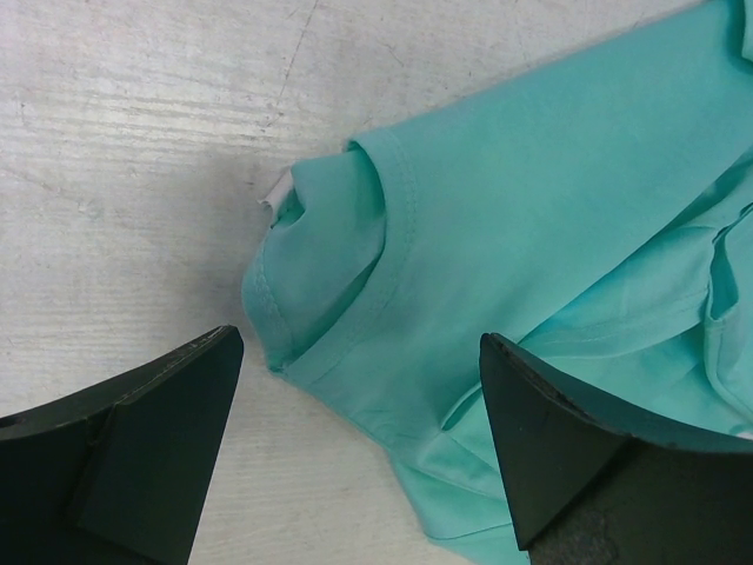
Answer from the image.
**Question:** How far does the collar at (341, 265) sit to either side of the jaws?
**Answer:** left 8 millimetres

**Question:** Estimate how much forward motion is left before the fingertips draw level with the collar at (341, 265).
**Answer:** 39 millimetres

